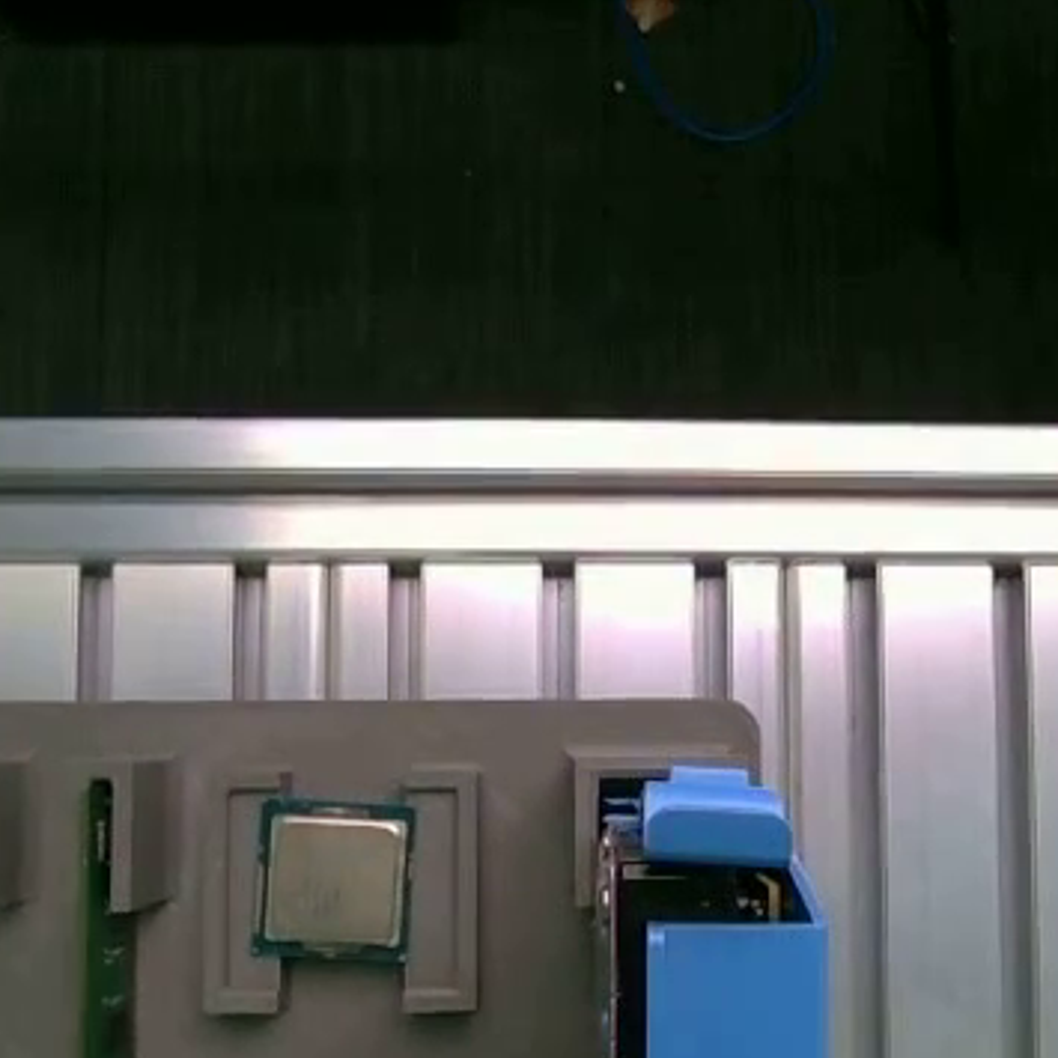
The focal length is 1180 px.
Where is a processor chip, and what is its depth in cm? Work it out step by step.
Pixel: (338, 862)
Edge pixels: (329, 959), (338, 807)
Span in the image = sqrt((338 - 329)**2 + (959 - 807)**2) = 152 px
Physical span ~ 3.6 cm
Distance = focal length * physical span / span in the image = 1180 * 3.6 / 152 = 27.9 cm
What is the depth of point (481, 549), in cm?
30.3
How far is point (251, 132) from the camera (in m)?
1.111
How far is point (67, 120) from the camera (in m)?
1.104
